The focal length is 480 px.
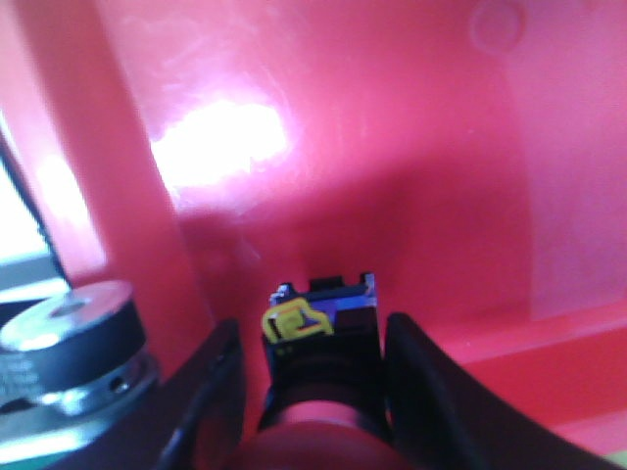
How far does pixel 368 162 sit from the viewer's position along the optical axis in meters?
0.156

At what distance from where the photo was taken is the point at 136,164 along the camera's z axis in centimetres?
14.9

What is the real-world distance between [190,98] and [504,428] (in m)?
0.124

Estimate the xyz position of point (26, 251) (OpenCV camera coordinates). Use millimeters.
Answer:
(-95, 9, 164)

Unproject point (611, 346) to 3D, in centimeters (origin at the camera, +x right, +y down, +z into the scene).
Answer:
(10.2, 4.1, 16.4)

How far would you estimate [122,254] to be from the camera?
13.7cm

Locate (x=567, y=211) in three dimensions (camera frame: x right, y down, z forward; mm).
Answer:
(85, -4, 161)

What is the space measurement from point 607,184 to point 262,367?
132 mm

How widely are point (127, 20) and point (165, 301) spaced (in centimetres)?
8.5

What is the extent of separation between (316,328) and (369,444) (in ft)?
0.106

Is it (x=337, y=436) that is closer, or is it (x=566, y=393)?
(x=337, y=436)

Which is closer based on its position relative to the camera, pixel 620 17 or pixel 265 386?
pixel 620 17

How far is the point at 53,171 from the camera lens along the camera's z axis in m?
0.126

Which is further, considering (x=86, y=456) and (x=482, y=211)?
(x=482, y=211)

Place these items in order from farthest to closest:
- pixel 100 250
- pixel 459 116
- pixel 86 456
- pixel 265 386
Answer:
pixel 265 386 → pixel 459 116 → pixel 100 250 → pixel 86 456

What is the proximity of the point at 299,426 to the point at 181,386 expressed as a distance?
2.2cm

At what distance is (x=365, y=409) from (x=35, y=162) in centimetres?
10.1

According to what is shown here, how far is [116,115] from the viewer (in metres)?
0.144

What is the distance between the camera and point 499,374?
167 mm

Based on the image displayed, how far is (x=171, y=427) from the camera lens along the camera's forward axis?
0.072 m

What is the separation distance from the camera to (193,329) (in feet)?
0.527

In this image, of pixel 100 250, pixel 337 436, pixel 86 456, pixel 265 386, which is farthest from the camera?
pixel 265 386

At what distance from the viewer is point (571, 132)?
154 mm
